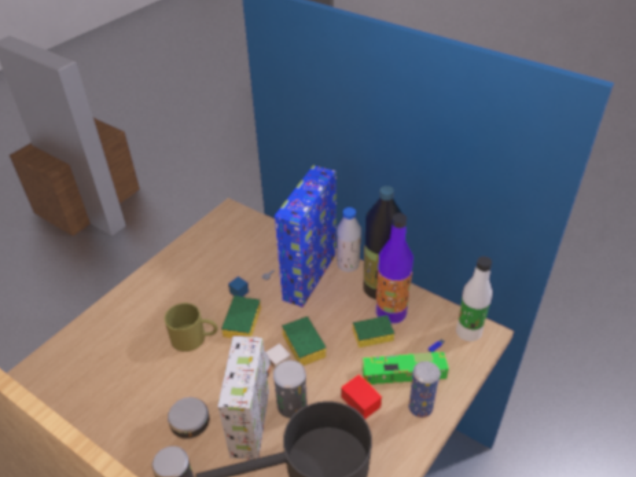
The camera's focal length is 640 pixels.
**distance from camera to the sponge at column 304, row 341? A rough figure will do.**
5 feet

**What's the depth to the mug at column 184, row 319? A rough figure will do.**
5 feet

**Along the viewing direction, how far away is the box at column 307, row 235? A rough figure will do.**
5 feet

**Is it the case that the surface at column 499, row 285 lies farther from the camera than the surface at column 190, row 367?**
yes

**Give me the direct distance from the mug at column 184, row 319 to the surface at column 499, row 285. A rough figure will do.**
3 feet

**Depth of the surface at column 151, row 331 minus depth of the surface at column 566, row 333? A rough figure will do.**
-3 feet

